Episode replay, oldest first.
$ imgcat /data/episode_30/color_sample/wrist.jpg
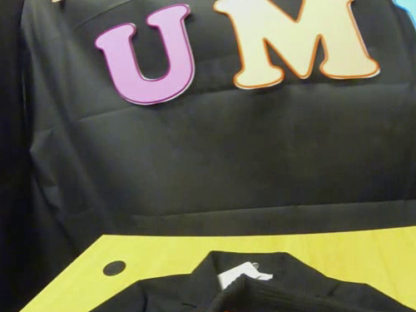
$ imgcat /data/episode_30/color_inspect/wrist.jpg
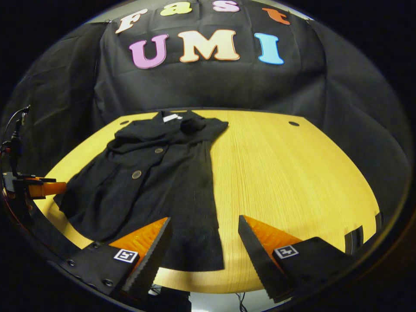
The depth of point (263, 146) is 37.4 cm.
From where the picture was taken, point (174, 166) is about 29.1 cm away.
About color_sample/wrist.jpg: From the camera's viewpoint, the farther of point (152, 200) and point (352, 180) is point (152, 200).
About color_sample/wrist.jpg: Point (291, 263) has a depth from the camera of 42.4 cm.
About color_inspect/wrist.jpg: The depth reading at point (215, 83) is 79.3 cm.
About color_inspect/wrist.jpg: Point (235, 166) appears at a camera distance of 30.4 cm.
